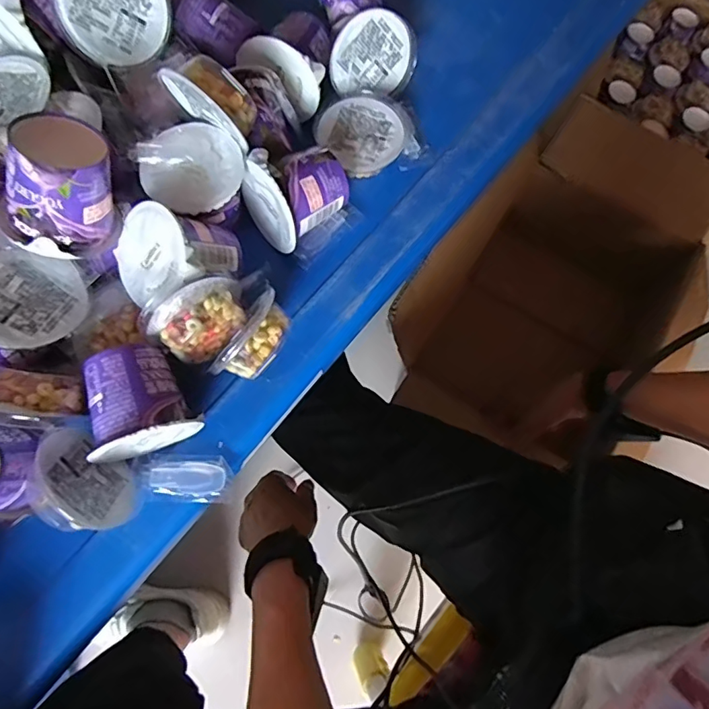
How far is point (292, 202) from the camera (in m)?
0.343
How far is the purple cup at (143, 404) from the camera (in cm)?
33.0
